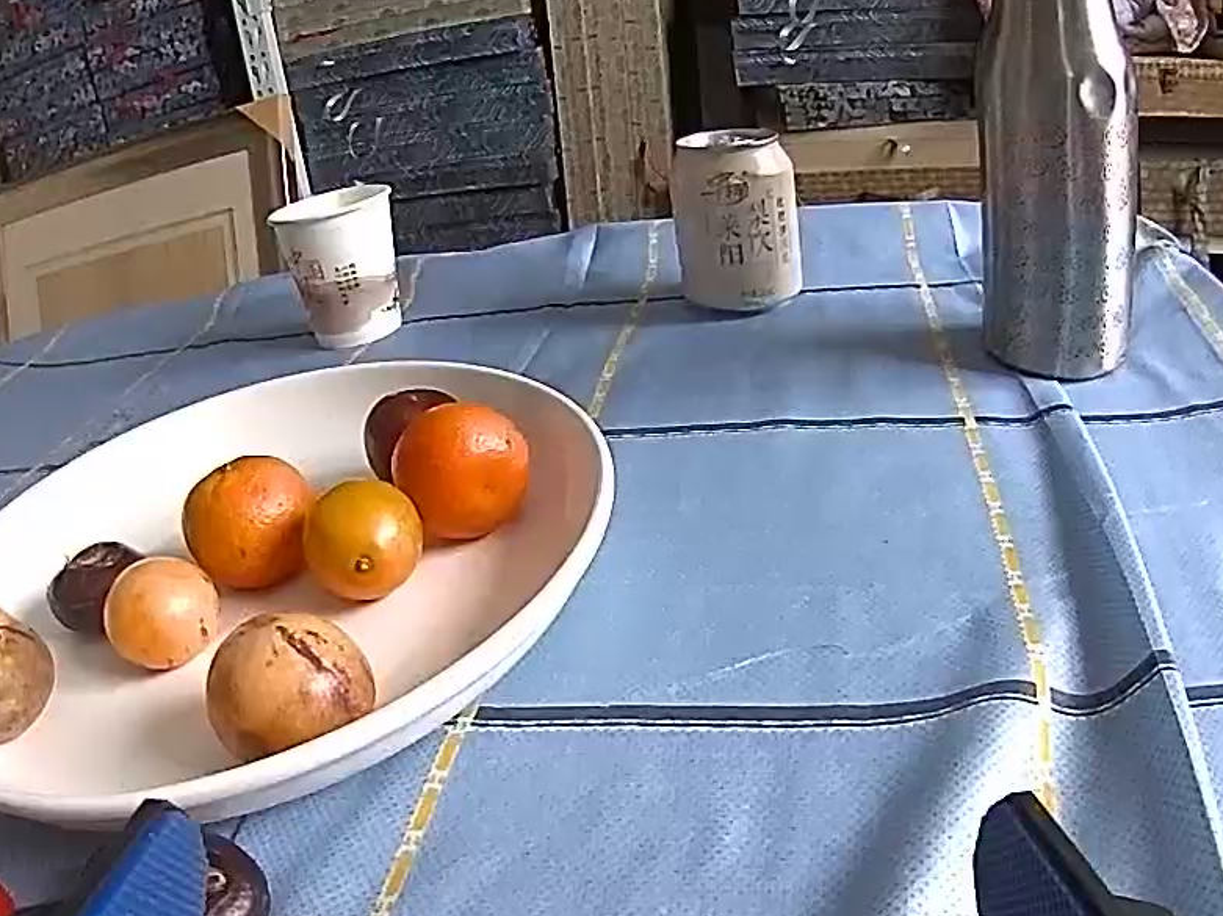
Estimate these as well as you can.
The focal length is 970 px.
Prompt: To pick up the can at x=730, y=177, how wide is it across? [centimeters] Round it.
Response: I'd estimate 6 cm.

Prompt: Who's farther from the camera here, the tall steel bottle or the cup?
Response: The cup is the more distant one.

